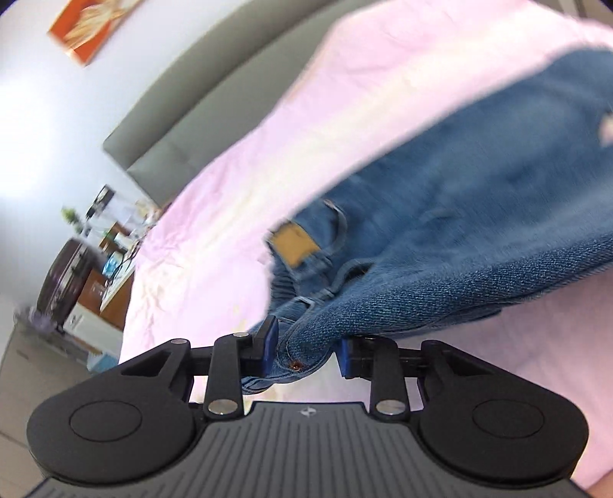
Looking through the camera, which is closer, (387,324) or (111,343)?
(387,324)

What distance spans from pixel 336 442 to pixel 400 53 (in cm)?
88.9

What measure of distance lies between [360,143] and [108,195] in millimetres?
1482

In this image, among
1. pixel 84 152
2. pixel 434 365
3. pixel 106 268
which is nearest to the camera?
pixel 434 365

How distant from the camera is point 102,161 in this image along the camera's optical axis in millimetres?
1179

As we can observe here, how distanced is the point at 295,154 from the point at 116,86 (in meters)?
1.133

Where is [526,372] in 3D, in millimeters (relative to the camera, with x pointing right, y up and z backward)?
(182, -98, -172)

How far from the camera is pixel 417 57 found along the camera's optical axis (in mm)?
584

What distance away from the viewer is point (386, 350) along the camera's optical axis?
0.305ft

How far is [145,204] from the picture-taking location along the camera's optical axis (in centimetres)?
134.1

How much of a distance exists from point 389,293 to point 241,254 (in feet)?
1.504

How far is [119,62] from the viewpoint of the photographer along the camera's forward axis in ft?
2.913

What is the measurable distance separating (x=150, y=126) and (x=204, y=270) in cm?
90.3

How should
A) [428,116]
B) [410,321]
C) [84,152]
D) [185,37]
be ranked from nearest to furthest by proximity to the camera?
[410,321] < [428,116] < [185,37] < [84,152]

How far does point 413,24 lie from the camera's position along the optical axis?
2.051 feet

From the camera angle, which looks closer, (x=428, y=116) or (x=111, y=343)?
(x=428, y=116)

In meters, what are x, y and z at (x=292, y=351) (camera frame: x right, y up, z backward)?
(-0.008, -0.043, -0.123)

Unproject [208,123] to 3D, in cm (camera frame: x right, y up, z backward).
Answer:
(-42.0, 54.7, -103.8)

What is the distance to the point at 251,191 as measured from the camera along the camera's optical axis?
2.153ft

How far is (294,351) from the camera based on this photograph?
0.123m

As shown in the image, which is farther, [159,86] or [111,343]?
[111,343]

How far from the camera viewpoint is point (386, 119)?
505 mm

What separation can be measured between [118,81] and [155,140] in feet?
1.352
